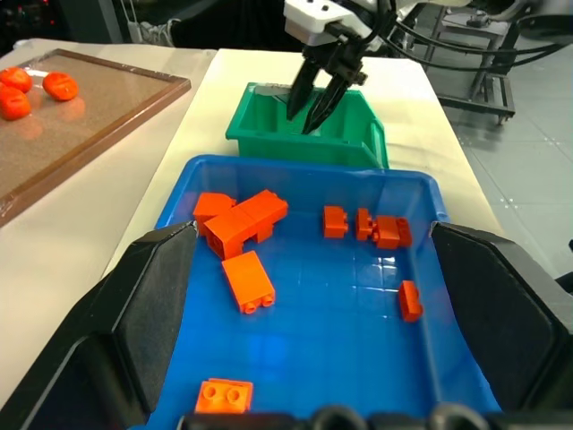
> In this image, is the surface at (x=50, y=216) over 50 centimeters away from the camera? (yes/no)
no
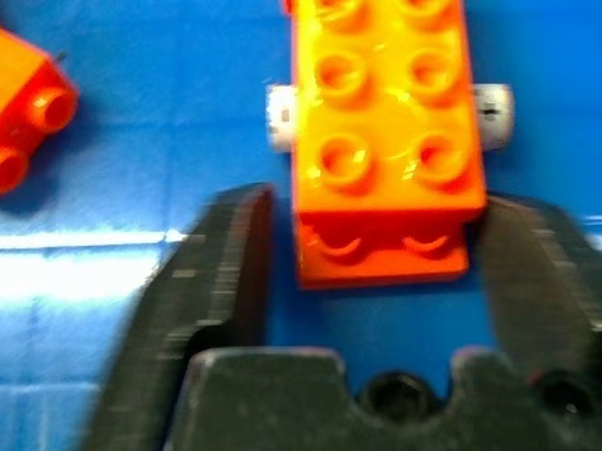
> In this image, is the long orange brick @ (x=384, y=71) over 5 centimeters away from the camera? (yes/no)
yes
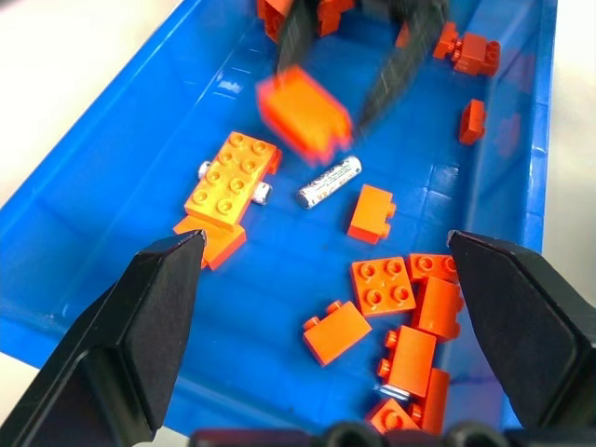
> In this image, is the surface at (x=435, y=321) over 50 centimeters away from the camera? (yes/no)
no
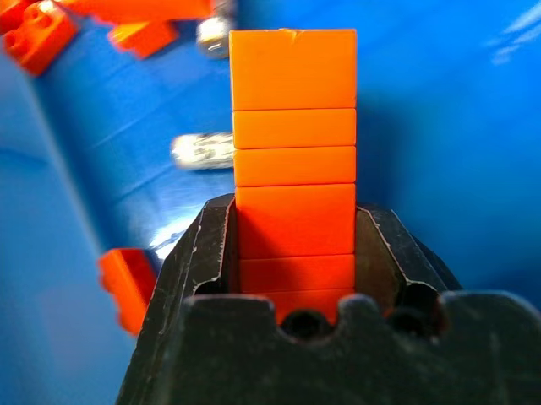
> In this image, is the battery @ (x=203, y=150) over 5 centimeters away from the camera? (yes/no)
yes
